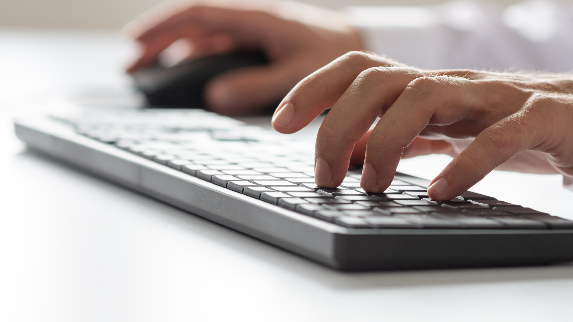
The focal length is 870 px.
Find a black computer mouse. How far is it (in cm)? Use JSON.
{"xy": [189, 78], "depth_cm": 57.7}
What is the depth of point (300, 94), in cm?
30.5
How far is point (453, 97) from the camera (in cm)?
29.4
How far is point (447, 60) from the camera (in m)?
0.623
